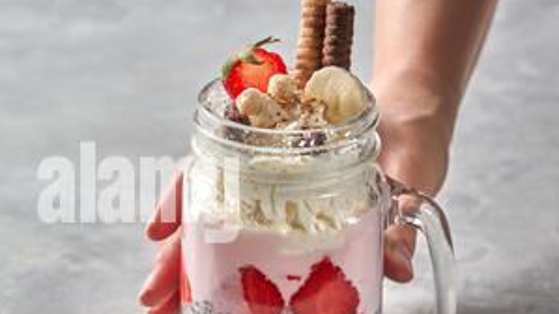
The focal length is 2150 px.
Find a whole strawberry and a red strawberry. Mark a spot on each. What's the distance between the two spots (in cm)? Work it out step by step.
Whole strawberry: pixel (251, 68), depth ~ 84.1 cm
Red strawberry: pixel (326, 294), depth ~ 83.4 cm
Difference in the image plane ~ 9.3 cm
Depth difference = 84.1 - 83.4 = 0.7 cm
Straight-line distance = sqrt(difference in the image plane**2 + depth difference**2) = sqrt(9.3**2 + 0.7**2) = 9.3 cm
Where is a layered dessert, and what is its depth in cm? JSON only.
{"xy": [286, 238], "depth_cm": 82.2}
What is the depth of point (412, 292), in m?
0.98
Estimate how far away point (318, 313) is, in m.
0.84
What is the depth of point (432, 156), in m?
0.96
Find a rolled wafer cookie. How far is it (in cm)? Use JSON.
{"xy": [313, 19], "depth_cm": 86.2}
